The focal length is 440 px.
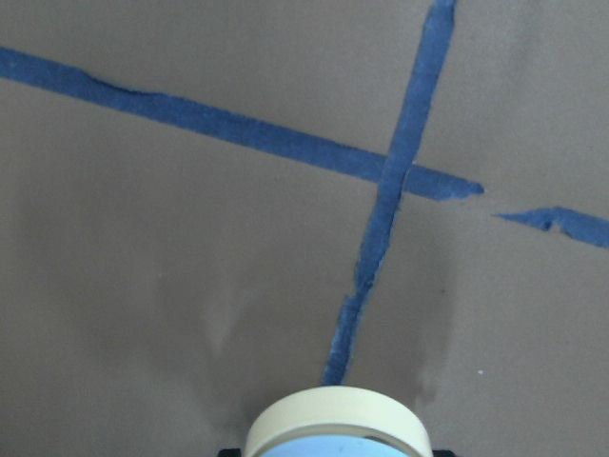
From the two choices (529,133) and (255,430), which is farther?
(529,133)

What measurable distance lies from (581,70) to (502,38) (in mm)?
31

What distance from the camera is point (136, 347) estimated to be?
16.4 centimetres

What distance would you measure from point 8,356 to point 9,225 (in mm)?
49

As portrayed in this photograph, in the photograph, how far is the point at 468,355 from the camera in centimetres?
16.7

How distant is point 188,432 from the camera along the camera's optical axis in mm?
169

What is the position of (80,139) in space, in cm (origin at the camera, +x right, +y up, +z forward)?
(-7.8, 3.2, 15.3)

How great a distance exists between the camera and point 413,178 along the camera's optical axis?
157mm

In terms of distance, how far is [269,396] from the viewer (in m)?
0.167

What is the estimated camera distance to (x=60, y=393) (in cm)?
16.6

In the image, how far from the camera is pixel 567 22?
0.497 feet

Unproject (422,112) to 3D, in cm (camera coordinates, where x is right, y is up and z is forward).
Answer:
(4.1, 4.1, 15.4)

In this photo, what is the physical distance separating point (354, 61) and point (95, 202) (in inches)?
4.04

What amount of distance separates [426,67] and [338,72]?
3.1 cm

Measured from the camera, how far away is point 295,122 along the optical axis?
0.504 feet

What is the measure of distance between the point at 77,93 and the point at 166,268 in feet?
0.220

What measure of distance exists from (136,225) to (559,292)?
0.157 metres

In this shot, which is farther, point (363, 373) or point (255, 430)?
point (363, 373)

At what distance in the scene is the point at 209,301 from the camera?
162 mm

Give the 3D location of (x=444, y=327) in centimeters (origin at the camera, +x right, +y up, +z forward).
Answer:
(5.2, -3.6, 16.5)
